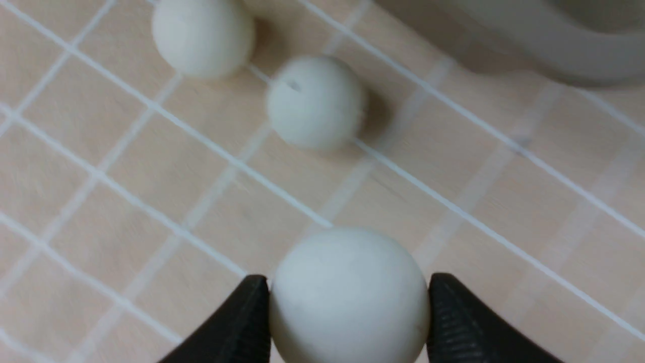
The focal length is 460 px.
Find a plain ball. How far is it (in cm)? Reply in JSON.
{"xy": [350, 301], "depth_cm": 10.0}
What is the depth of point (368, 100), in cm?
20.4
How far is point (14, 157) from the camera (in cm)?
20.0
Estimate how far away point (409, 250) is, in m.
0.20
